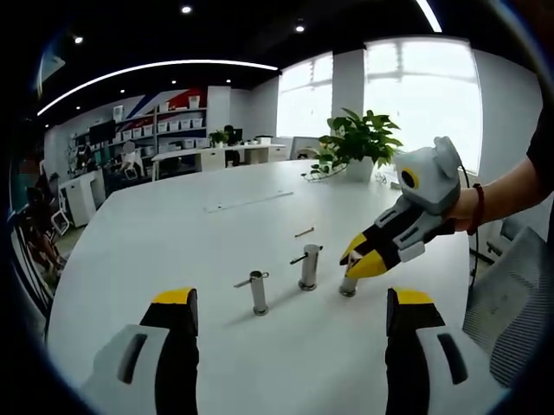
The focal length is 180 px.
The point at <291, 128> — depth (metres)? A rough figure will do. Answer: About 4.0 metres from the camera.
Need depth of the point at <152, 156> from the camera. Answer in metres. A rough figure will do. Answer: Depth: 3.8 metres.
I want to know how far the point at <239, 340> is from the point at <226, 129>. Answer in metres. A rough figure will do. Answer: 4.1 metres
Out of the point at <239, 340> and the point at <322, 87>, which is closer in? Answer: Going with the point at <239, 340>.
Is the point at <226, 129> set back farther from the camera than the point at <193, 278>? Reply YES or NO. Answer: YES.
